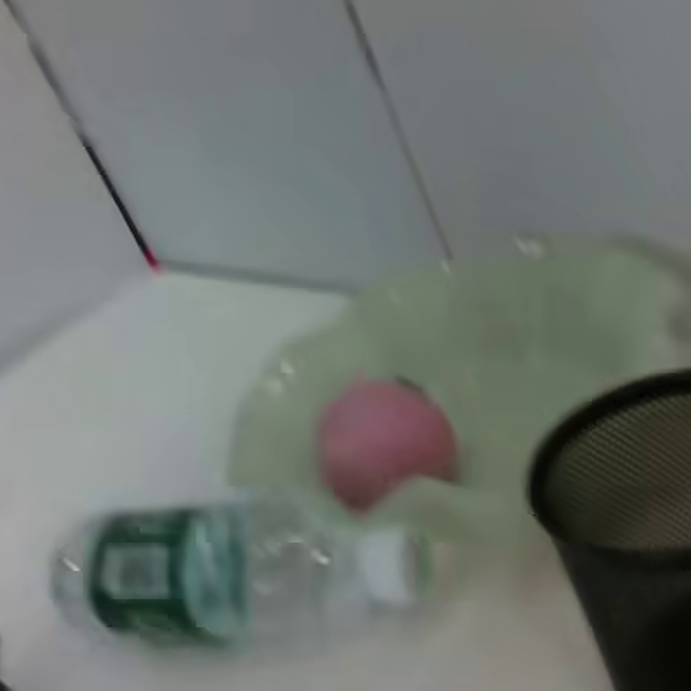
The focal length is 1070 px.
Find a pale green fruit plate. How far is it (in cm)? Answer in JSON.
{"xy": [518, 336], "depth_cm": 57.0}
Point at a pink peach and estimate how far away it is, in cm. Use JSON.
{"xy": [389, 437], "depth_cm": 47.9}
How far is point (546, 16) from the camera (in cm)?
48.2
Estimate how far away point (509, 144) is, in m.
0.545
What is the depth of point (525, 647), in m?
0.409
